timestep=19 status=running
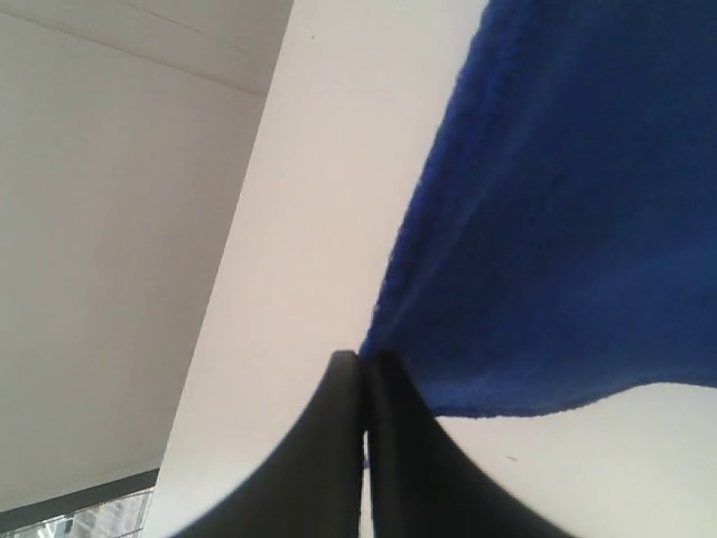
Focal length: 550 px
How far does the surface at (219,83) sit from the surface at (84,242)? about 31.9 centimeters
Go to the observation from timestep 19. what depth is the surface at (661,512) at about 29.6 centimeters
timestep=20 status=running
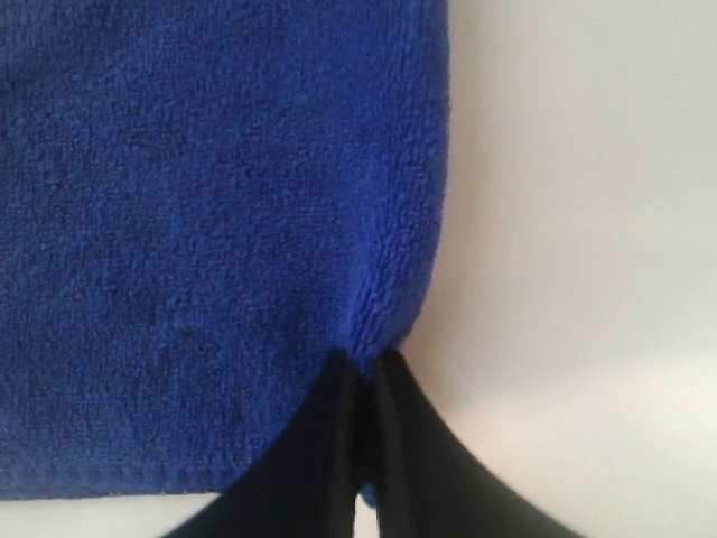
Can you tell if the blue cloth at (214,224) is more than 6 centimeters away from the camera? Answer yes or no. yes
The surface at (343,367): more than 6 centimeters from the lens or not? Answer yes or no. yes
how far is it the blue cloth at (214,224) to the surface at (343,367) about 4.5 centimeters
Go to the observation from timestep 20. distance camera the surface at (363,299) about 11.5 centimeters
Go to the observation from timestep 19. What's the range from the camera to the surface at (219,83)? about 88.4 centimeters
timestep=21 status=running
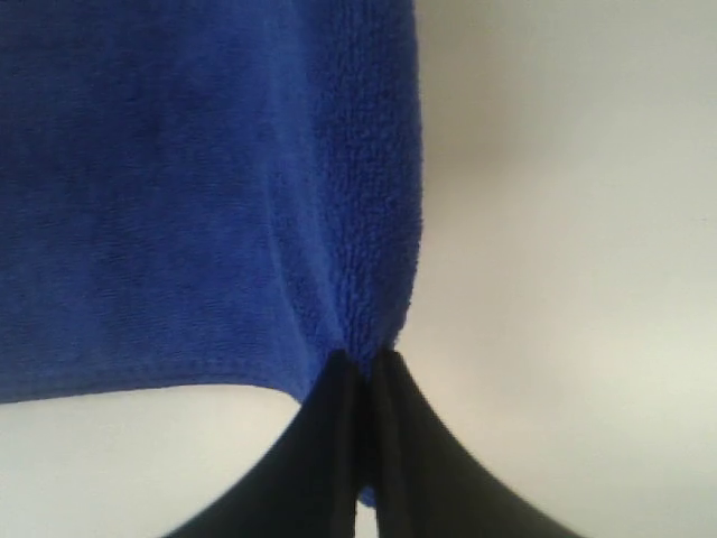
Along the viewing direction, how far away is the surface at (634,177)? about 18.5 centimeters
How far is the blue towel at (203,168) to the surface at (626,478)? about 18.4 centimeters
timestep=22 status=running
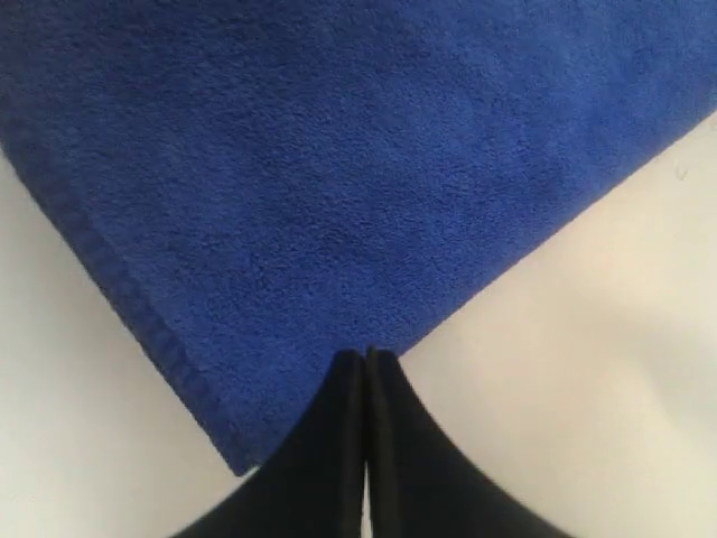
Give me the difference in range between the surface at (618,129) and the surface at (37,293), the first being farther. about 7.0 centimeters
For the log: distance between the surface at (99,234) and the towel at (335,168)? about 6.4 centimeters
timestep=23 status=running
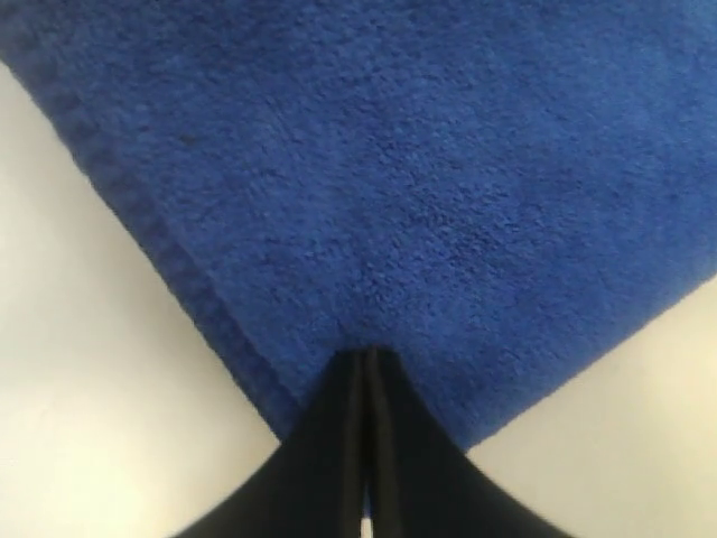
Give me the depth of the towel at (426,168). about 11.7 centimeters
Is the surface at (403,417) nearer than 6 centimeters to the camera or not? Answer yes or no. no
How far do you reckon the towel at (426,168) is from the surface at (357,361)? about 4.3 centimeters
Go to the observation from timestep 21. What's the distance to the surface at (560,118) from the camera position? about 18.1 centimeters
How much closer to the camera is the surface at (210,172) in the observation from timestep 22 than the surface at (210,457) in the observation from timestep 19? 42.3 centimeters
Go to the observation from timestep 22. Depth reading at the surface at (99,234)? about 13.2 centimeters
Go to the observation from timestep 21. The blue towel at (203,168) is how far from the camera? about 17.7 centimeters
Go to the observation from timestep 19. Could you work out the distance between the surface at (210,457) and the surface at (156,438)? about 57.2 centimeters
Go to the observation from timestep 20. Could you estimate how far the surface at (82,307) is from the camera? about 12.6 centimeters
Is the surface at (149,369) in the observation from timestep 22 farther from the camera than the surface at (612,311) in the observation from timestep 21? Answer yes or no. no
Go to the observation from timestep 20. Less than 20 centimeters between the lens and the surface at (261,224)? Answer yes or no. yes
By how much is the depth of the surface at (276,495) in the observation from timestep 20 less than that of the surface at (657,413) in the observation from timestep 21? 13.1 centimeters
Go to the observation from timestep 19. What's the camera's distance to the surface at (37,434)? about 87.7 centimeters
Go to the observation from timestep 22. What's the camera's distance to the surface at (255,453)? about 15.4 centimeters
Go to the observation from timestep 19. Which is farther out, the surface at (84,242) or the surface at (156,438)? the surface at (156,438)
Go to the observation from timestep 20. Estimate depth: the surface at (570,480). about 12.4 centimeters
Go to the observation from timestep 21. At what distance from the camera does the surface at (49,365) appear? about 18.2 centimeters
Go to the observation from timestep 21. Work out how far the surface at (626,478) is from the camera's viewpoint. about 20.1 centimeters
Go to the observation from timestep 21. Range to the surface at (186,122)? about 17.5 centimeters
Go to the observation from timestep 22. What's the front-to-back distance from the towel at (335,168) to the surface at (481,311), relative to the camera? about 4.7 centimeters
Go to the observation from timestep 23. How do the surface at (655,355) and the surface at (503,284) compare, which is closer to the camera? the surface at (503,284)
